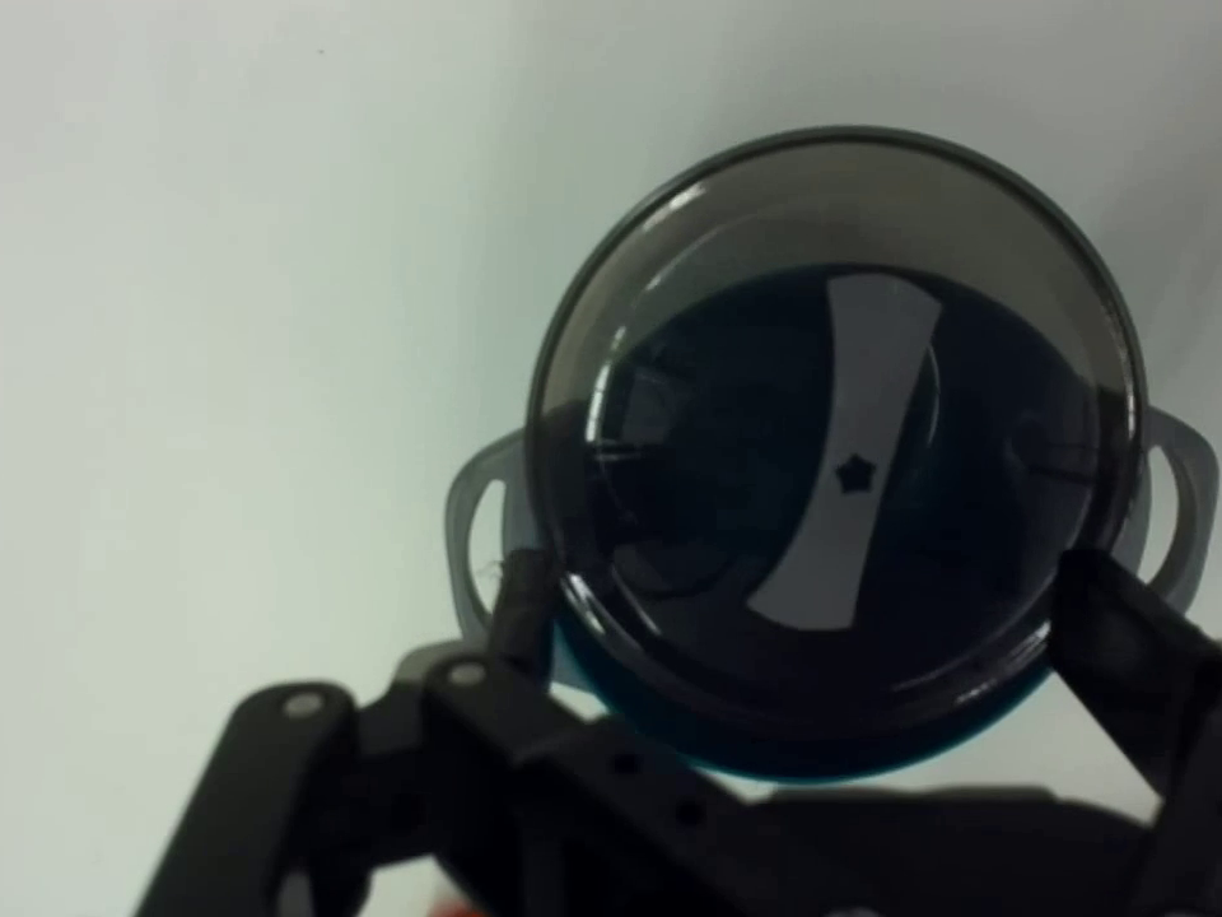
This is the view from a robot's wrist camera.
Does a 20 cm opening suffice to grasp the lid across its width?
yes

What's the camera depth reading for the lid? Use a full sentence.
The camera is separated from the lid by 15.6 cm.

